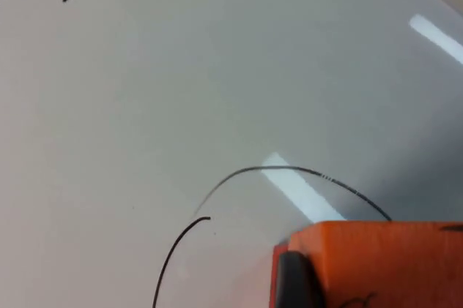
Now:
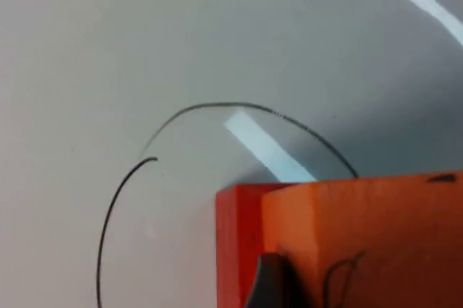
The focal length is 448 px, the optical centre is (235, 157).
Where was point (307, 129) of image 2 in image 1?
[356, 192]
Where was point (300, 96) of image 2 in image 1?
[349, 160]
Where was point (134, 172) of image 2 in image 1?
[188, 230]
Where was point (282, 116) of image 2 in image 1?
[331, 180]
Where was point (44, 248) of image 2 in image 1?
[102, 303]
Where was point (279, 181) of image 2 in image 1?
hidden
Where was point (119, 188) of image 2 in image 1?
[173, 246]
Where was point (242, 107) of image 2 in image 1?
[291, 170]
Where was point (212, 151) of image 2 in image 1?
[262, 211]
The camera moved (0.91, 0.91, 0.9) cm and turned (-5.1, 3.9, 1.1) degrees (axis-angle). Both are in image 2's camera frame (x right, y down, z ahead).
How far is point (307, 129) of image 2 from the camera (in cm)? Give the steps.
In image 1: (356, 192)
Lens distortion: small
Without the rotation = (356, 192) rotated by (5.1, -3.9, -1.1) degrees = (324, 150)
Parallax in y = 150 - 129 = 21 px
Pixels from centre = 150 - 157 = -7 px
Depth = (focal length × move down - pixels from centre × move ahead) / parallax = (448 × 0.91 - (-7) × 0.9) / 21 = (407.68 - (-6.3)) / 21 = 413.98 / 21 = 19.7 cm
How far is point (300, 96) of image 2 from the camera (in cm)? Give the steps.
In image 1: (349, 160)
Lens distortion: small
Without the rotation = (349, 160) rotated by (5.1, -3.9, -1.1) degrees = (317, 118)
Parallax in y = 118 - 96 = 22 px
Pixels from centre = 118 - 157 = -39 px
Depth = (focal length × move down - pixels from centre × move ahead) / parallax = (448 × 0.91 - (-39) × 0.9) / 22 = (407.68 - (-35.1)) / 22 = 442.78 / 22 = 20.1 cm
